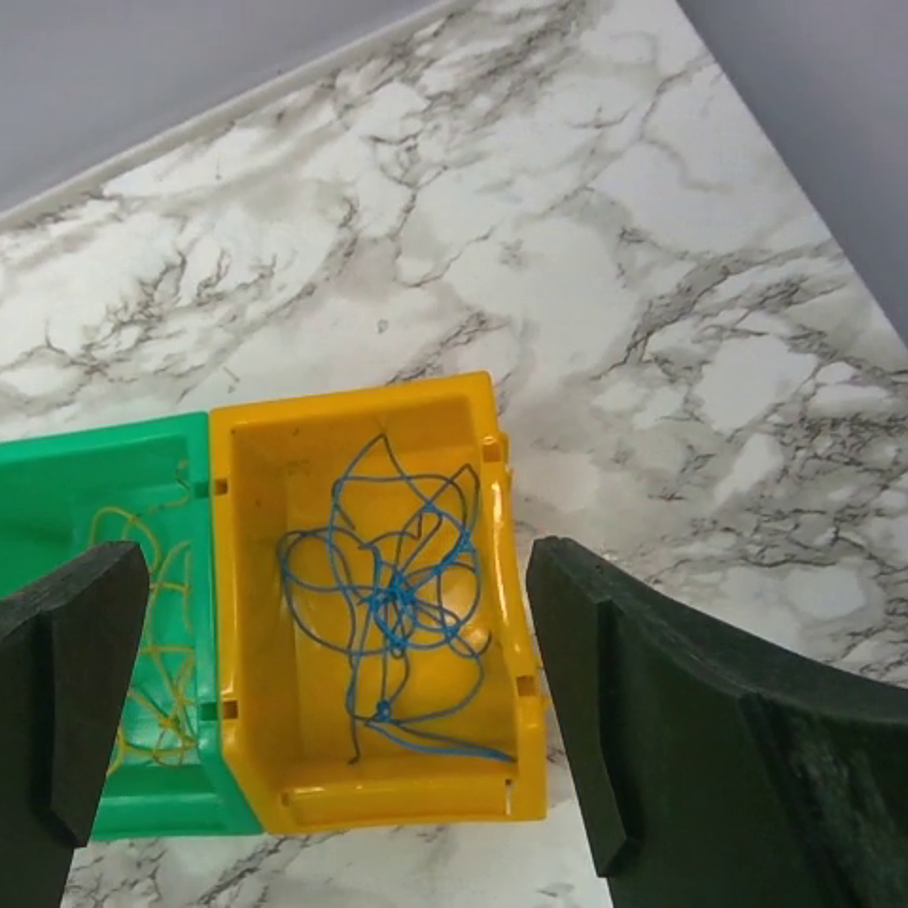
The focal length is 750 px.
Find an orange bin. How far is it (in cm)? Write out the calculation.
Pixel: (506, 549)
Endpoints: (363, 390), (389, 824)
Apparent span = sqrt((389 - 363)^2 + (824 - 390)^2) = 435 px
True span ≈ 17.8 cm
Depth = focal length * true span / apparent span = 750 * 17.8 / 435 = 30.7 cm
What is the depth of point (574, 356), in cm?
37.4
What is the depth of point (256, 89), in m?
0.45
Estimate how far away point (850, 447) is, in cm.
33.8
